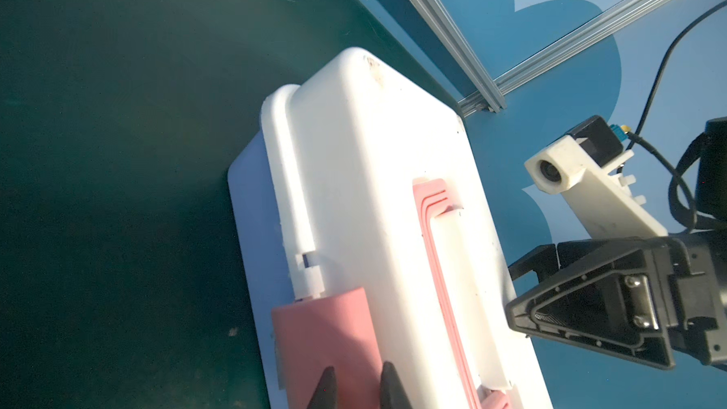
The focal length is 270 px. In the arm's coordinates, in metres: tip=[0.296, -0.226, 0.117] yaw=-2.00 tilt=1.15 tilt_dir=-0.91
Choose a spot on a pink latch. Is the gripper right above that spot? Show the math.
Pink latch: pixel (321, 338)
Spot straight below the gripper: (227, 365)
Error right in the image ≈ -0.011 m, after correcting for the viewing angle (in raw pixels, the point is right of the landing spot)
Error up in the image ≈ 0.008 m
Image right, in the arm's axes = (cos(yaw), sin(yaw)) = (cos(-2.00), sin(-2.00)) = (-0.416, -0.909)
Image up, in the arm's axes = (-sin(yaw), cos(yaw)) = (0.909, -0.416)
Move = error right × image right + error up × image up = -0.011 × (-0.416, -0.909) + 0.008 × (0.909, -0.416) = (0.012, 0.007) m
Target = tip + move = (0.296, -0.226) + (0.012, 0.007) = (0.308, -0.219) m
Distance to move = √(0.012² + 0.007²) = 0.014 m
Lined up (within 0.02 m)? 0.014 < 0.02, so yes
